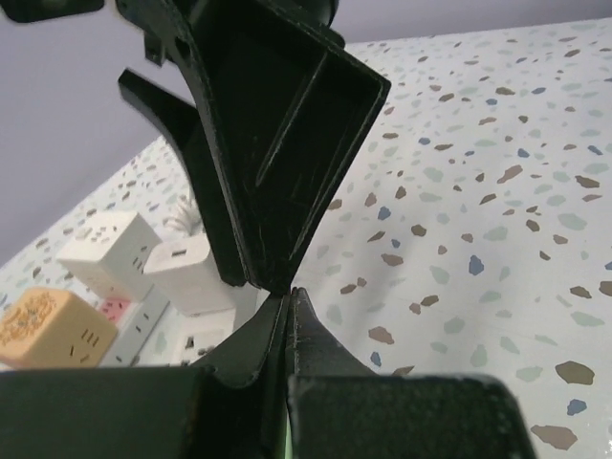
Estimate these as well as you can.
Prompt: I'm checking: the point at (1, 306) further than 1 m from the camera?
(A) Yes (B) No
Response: B

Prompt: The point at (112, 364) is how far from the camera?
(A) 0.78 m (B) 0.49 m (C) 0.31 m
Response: C

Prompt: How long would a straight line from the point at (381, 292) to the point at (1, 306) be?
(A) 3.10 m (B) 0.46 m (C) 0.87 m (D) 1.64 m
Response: B

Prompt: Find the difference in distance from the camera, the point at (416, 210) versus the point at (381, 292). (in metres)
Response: 0.05 m.

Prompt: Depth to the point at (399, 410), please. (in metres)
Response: 0.03 m.

